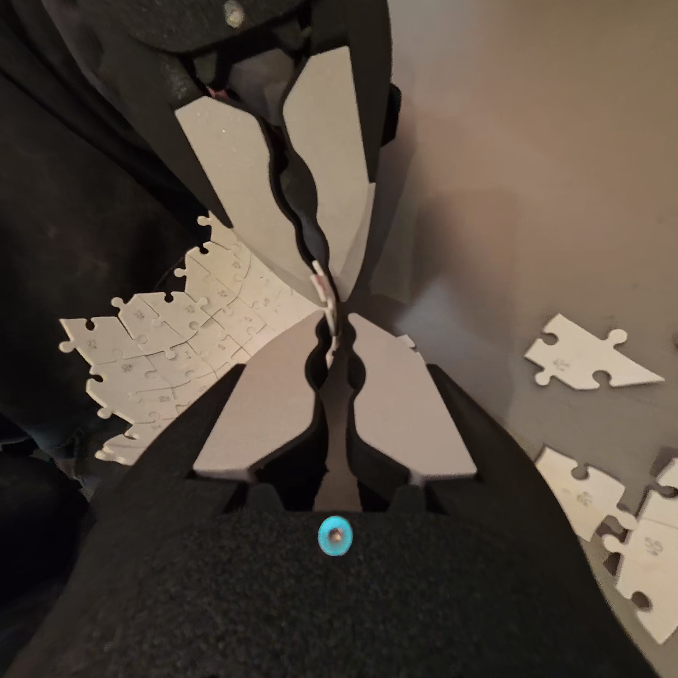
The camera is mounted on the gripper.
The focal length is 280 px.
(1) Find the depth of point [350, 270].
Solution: Around 132 millimeters
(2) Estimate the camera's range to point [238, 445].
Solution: Around 68 millimeters
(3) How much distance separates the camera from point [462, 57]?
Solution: Around 162 millimeters
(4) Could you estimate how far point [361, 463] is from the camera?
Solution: Around 72 millimeters
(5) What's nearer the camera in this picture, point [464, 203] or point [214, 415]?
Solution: Point [214, 415]
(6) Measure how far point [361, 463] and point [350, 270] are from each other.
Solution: Around 87 millimeters
